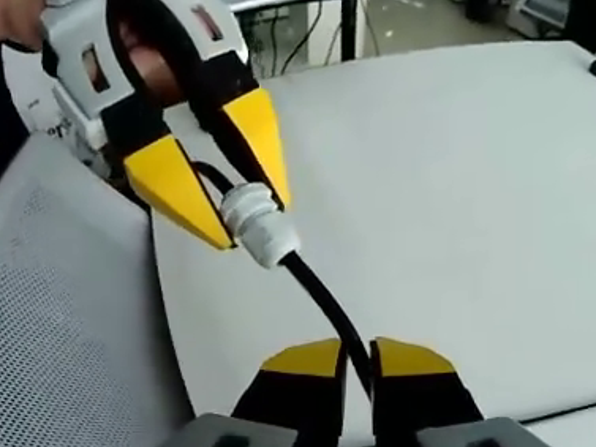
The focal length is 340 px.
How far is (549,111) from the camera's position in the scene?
438mm

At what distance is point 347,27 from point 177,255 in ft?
1.913

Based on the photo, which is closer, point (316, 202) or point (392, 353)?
point (392, 353)

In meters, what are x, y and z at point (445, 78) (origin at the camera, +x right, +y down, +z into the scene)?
(0.254, -0.252, 0.504)

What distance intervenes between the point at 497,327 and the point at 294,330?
0.176 metres

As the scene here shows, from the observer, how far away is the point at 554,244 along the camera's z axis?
0.947ft

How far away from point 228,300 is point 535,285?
0.291m

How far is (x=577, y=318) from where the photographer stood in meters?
0.234

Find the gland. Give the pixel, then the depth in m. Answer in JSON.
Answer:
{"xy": [261, 223], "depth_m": 0.117}

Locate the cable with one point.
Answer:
(323,296)

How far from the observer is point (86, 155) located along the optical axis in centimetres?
61.0

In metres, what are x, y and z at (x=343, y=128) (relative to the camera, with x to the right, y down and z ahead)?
(0.060, -0.125, 0.427)

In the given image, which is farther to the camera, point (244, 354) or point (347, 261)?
point (347, 261)

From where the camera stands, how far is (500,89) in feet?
1.573

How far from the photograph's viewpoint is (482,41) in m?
2.258

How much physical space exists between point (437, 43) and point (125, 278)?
8.981ft

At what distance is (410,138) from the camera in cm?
40.9

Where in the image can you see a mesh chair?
[67,386]

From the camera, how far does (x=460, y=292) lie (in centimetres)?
27.4

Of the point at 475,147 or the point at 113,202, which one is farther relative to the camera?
the point at 475,147
